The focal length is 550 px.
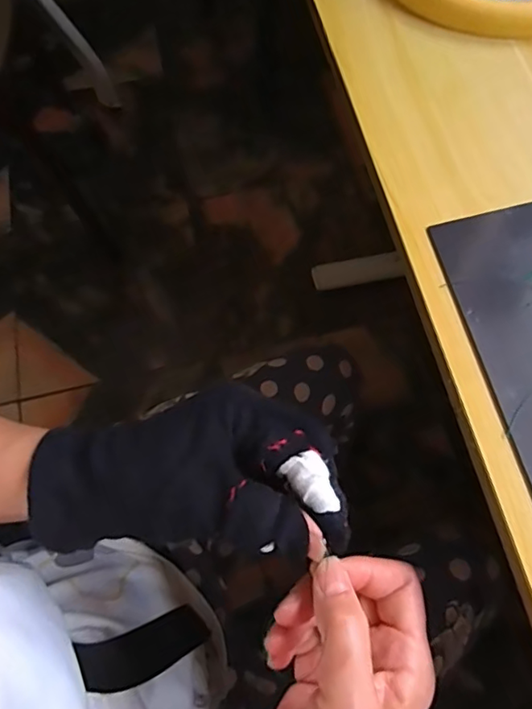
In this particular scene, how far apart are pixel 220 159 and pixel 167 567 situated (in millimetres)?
1041

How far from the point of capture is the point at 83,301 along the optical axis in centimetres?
120.1

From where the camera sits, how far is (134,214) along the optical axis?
1.27 metres

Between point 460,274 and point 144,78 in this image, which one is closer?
point 460,274

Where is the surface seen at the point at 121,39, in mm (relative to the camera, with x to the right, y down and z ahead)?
(-401, -882, 1537)

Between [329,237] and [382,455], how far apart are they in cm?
48.5

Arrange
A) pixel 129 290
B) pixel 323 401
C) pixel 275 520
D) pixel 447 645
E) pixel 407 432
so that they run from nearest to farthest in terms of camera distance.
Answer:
1. pixel 275 520
2. pixel 447 645
3. pixel 323 401
4. pixel 407 432
5. pixel 129 290

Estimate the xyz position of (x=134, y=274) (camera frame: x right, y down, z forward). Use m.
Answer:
(-0.284, -0.177, 1.223)

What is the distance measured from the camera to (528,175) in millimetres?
296

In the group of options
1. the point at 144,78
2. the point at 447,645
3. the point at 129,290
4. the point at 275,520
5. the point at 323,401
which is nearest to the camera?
the point at 275,520

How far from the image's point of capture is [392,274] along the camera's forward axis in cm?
112.1

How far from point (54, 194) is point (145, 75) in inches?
16.34

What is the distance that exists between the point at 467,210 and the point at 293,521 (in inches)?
7.42

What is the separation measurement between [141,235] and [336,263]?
17.64 inches

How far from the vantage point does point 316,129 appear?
1.33 metres

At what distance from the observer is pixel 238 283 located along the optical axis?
46.79 inches

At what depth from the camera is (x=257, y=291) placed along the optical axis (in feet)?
3.86

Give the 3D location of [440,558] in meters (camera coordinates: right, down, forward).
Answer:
(0.167, 0.193, 0.516)

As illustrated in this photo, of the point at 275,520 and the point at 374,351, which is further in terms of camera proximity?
the point at 374,351

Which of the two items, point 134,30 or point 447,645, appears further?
point 134,30

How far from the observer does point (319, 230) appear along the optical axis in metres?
1.22

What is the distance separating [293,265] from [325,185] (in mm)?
251

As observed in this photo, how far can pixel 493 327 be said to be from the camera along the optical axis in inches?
10.54
